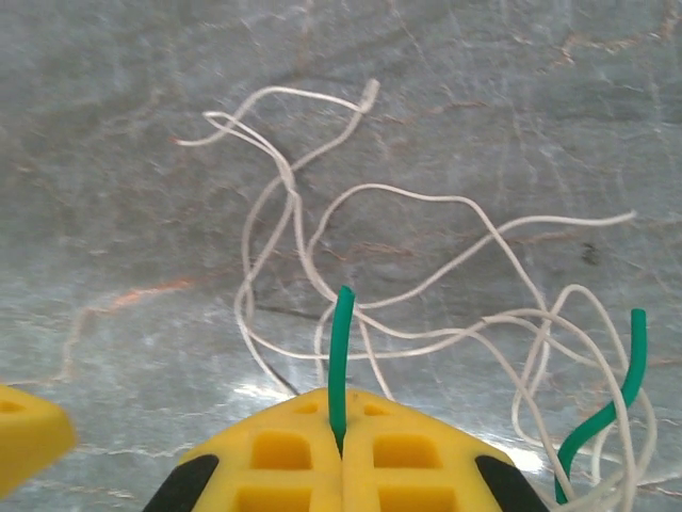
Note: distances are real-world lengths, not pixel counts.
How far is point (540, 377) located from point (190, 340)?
0.161m

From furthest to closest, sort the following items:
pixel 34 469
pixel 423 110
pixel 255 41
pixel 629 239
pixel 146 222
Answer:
pixel 146 222 → pixel 255 41 → pixel 423 110 → pixel 629 239 → pixel 34 469

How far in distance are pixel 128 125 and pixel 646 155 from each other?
232mm

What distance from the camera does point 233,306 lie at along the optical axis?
7.88 inches

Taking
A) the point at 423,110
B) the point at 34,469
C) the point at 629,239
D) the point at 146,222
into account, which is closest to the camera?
the point at 34,469

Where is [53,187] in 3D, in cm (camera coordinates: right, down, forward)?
(-16.5, -3.7, 23.3)

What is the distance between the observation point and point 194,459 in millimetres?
63

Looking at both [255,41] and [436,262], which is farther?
[255,41]

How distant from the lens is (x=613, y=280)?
150mm

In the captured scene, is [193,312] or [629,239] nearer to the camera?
[629,239]

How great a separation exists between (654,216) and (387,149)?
0.330 feet

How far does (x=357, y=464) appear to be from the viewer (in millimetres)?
61

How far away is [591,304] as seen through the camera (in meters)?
0.153

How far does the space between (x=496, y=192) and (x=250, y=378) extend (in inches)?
5.45

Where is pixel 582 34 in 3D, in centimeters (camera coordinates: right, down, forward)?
(8.6, -7.9, 15.0)

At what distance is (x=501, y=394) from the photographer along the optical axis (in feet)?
0.538

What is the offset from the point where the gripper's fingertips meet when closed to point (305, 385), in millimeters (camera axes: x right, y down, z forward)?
(-19, 26, 97)

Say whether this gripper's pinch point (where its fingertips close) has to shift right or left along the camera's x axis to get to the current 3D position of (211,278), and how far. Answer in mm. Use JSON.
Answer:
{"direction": "left", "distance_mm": 66}

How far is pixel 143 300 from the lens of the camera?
217 mm

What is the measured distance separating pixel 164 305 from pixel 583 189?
19.7cm

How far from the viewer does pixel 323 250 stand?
0.185 meters

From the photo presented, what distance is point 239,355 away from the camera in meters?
0.201

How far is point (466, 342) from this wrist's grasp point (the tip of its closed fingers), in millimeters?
88

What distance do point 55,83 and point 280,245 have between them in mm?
164

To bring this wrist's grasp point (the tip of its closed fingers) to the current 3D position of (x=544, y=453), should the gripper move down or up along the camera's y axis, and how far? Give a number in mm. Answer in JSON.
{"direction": "down", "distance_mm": 43}

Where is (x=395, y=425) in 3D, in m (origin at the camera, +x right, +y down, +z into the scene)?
(0.009, 0.030, 0.073)
